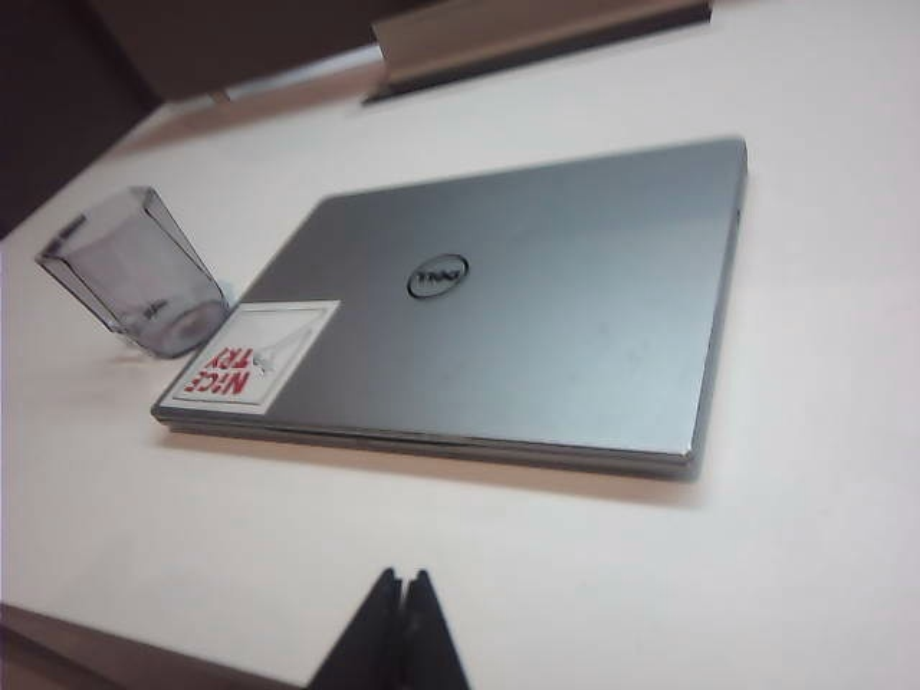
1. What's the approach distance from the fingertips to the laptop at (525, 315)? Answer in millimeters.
~235 mm
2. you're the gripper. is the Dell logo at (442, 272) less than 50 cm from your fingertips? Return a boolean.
true
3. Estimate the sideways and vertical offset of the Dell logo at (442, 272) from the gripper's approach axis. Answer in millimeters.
left 13 mm, then down 88 mm
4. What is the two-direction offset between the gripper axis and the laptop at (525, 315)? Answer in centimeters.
right 3 cm, then down 8 cm
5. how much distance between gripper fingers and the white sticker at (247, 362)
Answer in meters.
~0.33 m
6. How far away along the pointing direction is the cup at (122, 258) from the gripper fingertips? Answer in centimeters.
~32 cm
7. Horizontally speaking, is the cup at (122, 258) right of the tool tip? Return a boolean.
false
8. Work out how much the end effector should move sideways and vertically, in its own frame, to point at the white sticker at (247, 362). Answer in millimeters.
left 132 mm, then down 139 mm
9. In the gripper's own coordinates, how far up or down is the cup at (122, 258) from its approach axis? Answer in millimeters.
down 91 mm
